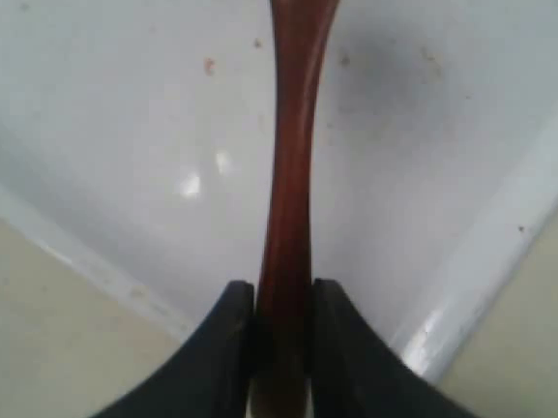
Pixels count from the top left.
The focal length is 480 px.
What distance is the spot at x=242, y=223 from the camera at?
Its depth is about 14.4 centimeters.
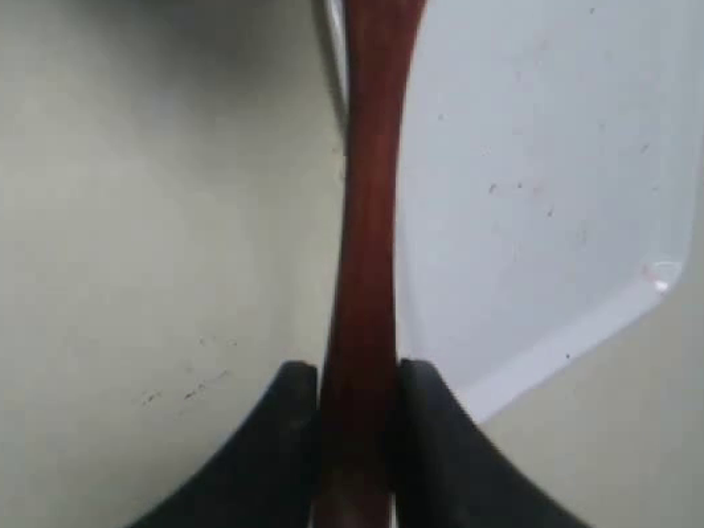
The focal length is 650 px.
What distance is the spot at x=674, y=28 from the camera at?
Its depth is about 29.1 centimeters.
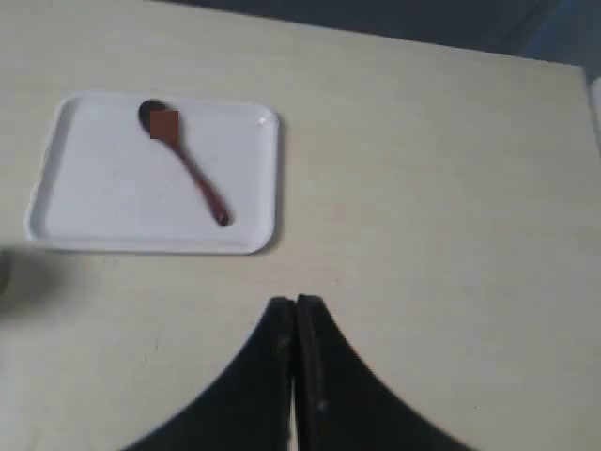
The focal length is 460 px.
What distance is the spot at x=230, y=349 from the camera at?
Its depth is about 46.1 centimeters.
